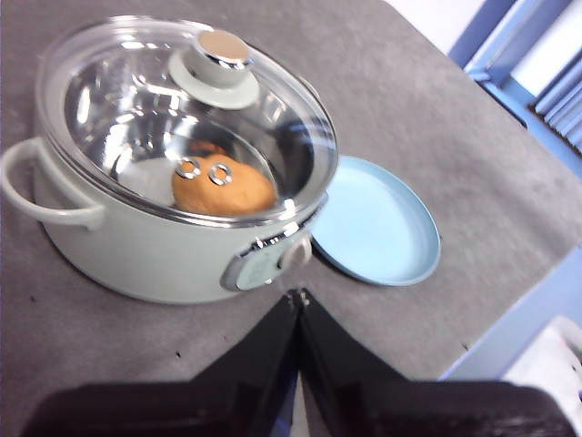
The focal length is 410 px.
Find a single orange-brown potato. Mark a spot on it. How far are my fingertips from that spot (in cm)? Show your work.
Where the fingertips would meet: pixel (297, 302), depth ≈ 13.3 cm
Single orange-brown potato: pixel (223, 188), depth ≈ 34.3 cm
Forward = object depth - fingertip depth = 34.3 - 13.3 = 21.0 cm
Right of the fingertips ≈ -6.2 cm
Down from the fingertips ≈ -5.3 cm
Straight-line distance = sqrt(forward^2 + right^2 + down^2) = sqrt(21.0^2 + (-6.2)^2 + (-5.3)^2) = 22.5 cm
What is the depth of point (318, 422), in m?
0.092
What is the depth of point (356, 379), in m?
0.079
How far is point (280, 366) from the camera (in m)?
0.092
